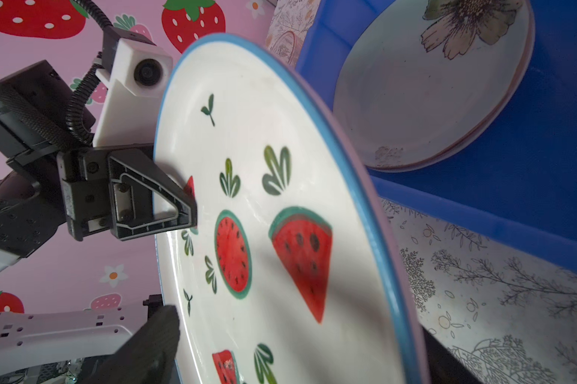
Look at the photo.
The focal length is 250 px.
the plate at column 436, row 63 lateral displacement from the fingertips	6.2 inches right
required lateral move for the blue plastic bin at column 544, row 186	Right
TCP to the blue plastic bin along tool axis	3.9 inches
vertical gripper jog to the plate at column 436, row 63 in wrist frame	2.7 inches up
